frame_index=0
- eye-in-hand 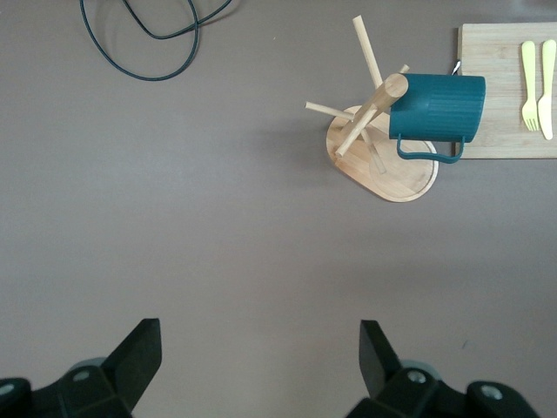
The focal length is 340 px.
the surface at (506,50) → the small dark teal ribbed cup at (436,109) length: 36.1 cm.
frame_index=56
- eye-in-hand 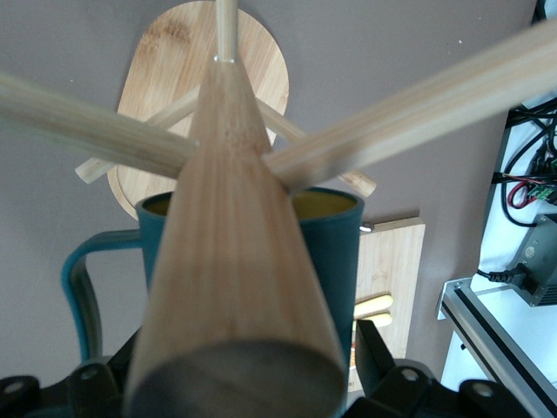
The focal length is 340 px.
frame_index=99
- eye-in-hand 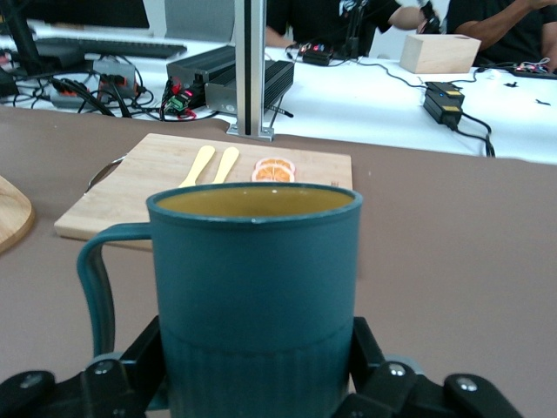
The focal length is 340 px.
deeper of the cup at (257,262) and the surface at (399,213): The surface at (399,213).
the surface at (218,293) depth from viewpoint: 10.2 cm.
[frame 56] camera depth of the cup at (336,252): 11.0 cm.
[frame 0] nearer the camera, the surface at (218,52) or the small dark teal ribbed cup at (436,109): The small dark teal ribbed cup at (436,109).
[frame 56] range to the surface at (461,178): 38.0 cm.
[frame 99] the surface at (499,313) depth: 32.0 cm.
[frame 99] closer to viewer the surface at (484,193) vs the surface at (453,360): The surface at (453,360).
